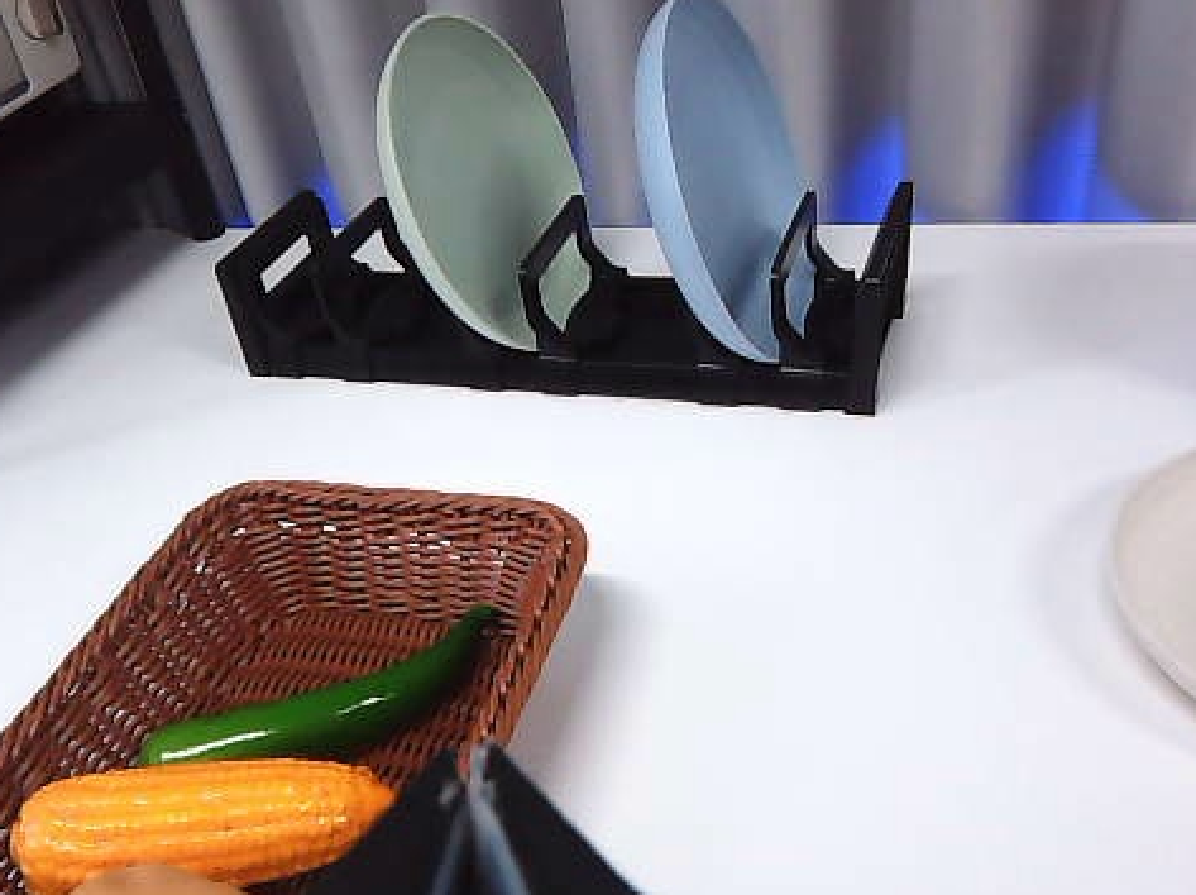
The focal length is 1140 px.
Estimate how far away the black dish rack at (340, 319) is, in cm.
71.3
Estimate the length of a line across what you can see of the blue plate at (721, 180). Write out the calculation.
Real size ≈ 18.8 cm
Edges: (666, 4), (776, 357)
Size in the image = √((776 - 666)² + (357 - 4)²) = 370 px
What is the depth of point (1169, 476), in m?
0.497
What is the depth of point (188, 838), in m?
0.399
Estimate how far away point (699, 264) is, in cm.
55.8
